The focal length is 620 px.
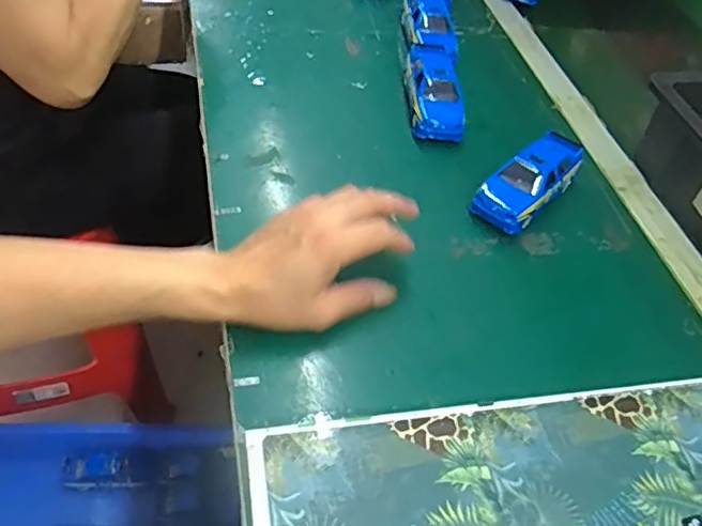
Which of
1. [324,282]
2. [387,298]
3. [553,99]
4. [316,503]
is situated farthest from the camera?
[553,99]

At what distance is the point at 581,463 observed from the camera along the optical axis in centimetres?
42.5

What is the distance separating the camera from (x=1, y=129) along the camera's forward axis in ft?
2.232

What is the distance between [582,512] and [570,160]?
1.055 feet

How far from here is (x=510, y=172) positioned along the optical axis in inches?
22.39

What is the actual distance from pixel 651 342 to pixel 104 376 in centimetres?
83.0

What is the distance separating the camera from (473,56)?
764 mm

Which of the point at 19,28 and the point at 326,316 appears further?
the point at 19,28

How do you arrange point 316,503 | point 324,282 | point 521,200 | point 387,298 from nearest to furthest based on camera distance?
point 316,503 → point 324,282 → point 387,298 → point 521,200

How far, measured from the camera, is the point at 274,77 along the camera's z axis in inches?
26.69

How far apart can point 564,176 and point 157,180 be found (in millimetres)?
516

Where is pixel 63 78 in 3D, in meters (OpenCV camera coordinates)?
(-0.283, -0.182, 0.610)

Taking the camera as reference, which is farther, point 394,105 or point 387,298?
point 394,105

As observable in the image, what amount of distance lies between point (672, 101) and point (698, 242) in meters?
0.140

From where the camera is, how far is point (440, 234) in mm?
546

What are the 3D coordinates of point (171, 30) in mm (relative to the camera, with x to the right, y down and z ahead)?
(-309, -402, 1068)

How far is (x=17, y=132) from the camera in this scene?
2.273 ft

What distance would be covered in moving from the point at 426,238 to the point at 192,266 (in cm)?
20.8

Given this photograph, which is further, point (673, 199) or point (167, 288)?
point (673, 199)

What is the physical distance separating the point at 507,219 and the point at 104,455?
28.94 inches

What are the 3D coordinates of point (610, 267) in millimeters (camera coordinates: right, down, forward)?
(233, 4, 555)

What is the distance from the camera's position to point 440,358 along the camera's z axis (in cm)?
46.4

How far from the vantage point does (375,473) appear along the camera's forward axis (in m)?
0.401
